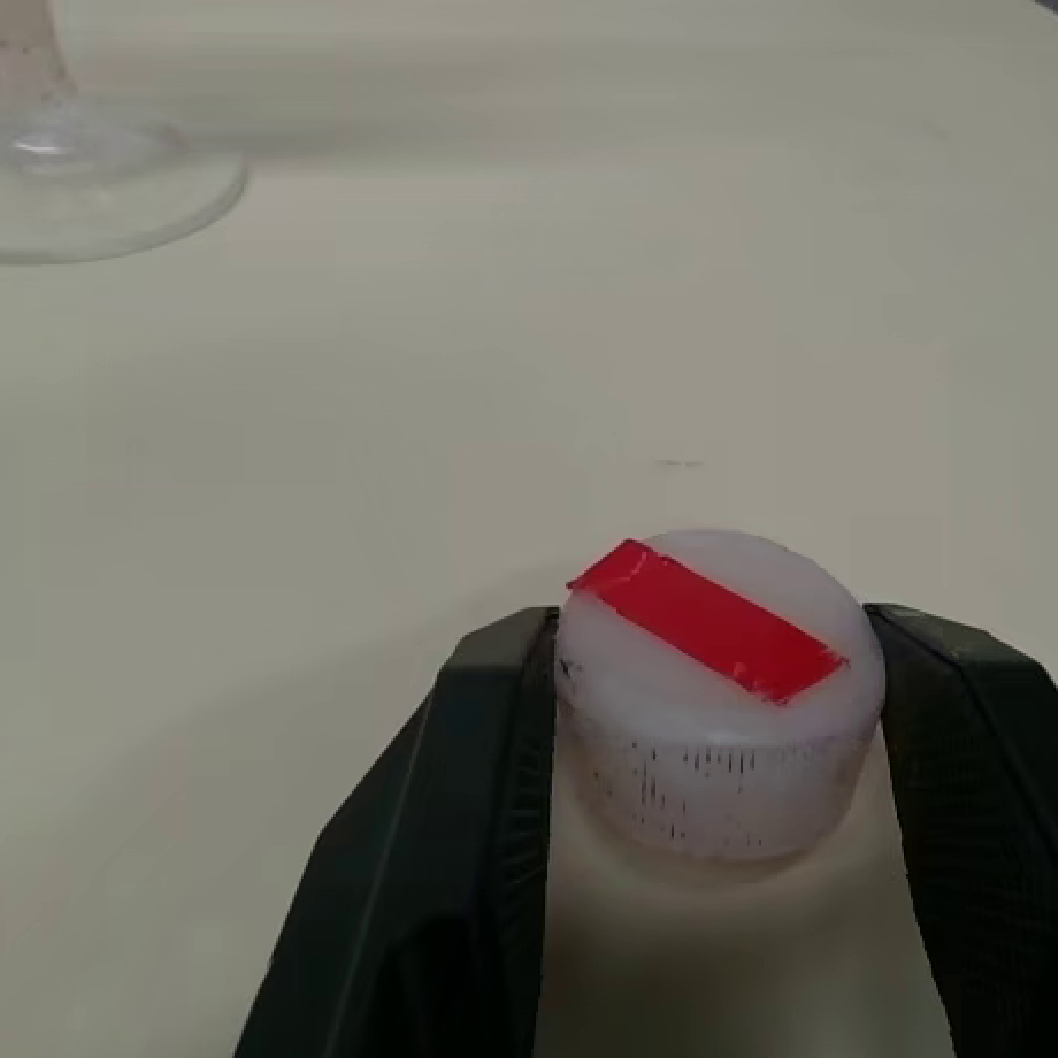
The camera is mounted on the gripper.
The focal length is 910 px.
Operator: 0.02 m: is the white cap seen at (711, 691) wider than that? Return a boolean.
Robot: true
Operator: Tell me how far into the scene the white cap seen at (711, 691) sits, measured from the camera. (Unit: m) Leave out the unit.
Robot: 0.086
